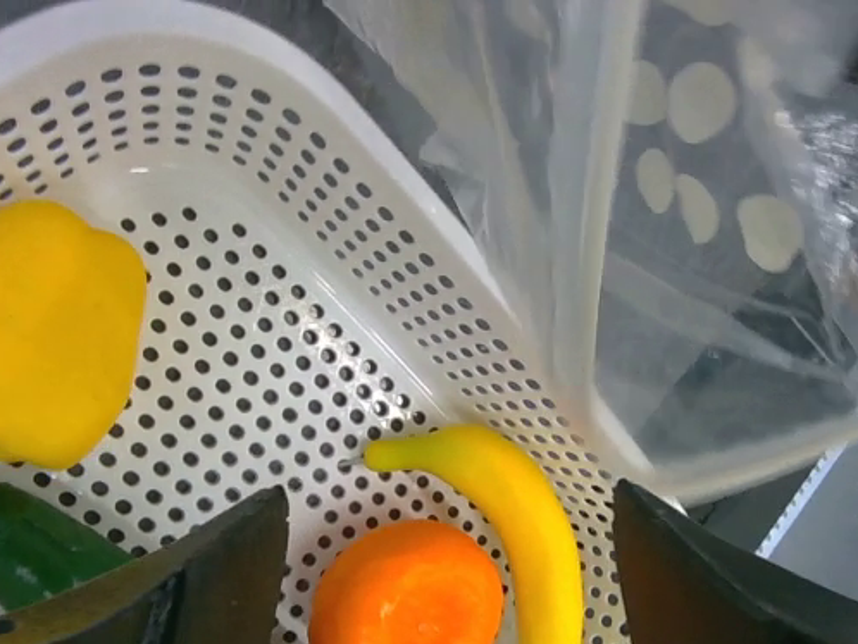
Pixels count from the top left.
Operator: Which side would I find the orange on relative to my fingers, left or right? Answer in a sentence.
Robot: Pretty sure it's left.
Operator: What's the camera depth reading for the cucumber at 19,546? Use inches. Tell me briefly.
Robot: Around 9.1 inches.
Operator: The yellow bell pepper at 19,317 sits on which side of the fingers, left or right? Tell me briefly.
Robot: Looks like left.
Operator: left/right distance from the fingertips to the cucumber at 19,546
Use inches. Tell me briefly.
Robot: Roughly 5.9 inches to the left for the cucumber at 19,546.
